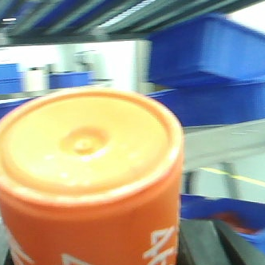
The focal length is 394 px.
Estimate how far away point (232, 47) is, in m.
1.244
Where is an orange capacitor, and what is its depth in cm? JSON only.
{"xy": [85, 224], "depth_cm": 7.6}
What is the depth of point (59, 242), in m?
0.078
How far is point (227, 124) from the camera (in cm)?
126.8
